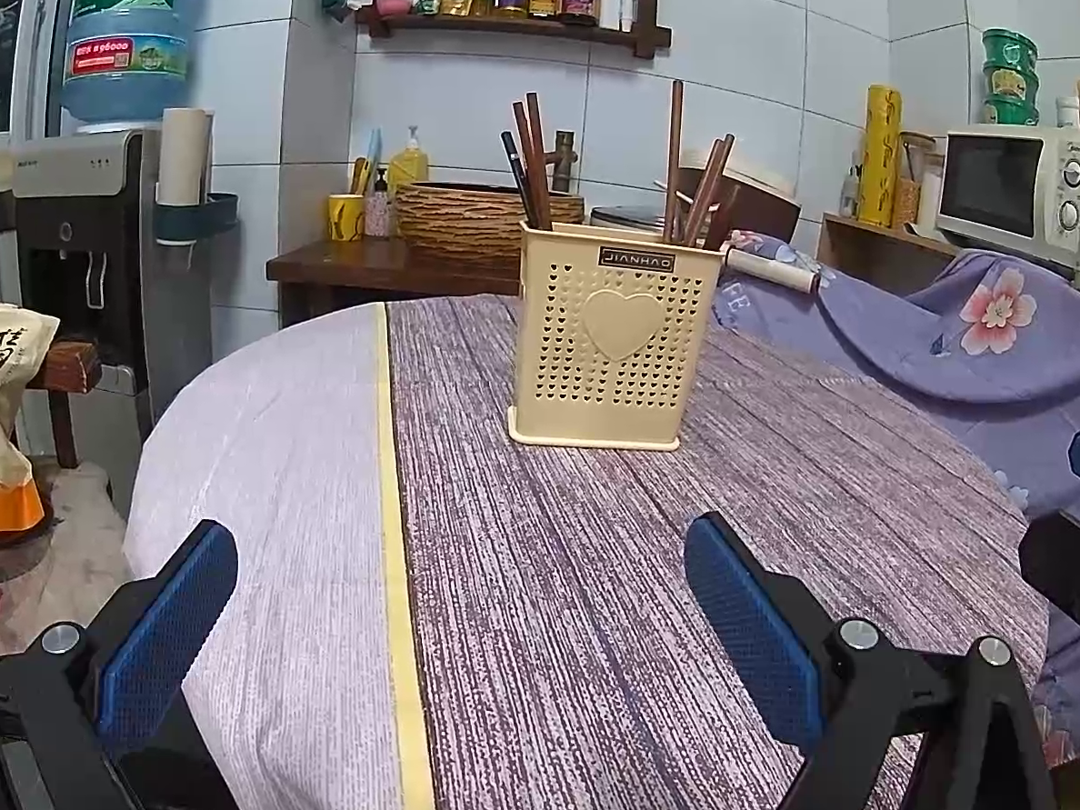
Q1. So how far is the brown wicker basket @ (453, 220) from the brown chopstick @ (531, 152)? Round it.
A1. 63 cm.

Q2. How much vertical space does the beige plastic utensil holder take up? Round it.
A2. 15 cm.

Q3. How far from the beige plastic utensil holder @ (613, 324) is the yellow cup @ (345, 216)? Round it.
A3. 99 cm.

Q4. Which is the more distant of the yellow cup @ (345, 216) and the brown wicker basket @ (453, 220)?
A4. The yellow cup.

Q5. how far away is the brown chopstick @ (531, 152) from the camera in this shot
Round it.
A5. 36 cm.

